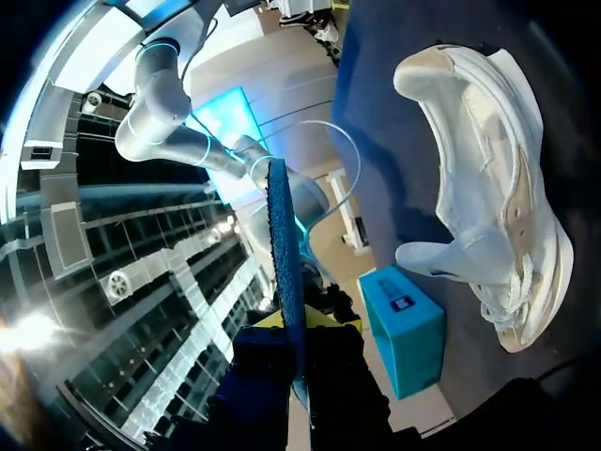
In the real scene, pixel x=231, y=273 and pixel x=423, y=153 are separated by 6.45 meters, point to point.
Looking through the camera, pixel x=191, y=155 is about 0.46 meters away.
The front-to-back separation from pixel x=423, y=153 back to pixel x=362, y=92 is 0.10 meters.
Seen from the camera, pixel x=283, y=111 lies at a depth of 1.92 meters.
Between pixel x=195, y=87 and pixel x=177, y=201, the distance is 3.77 meters.
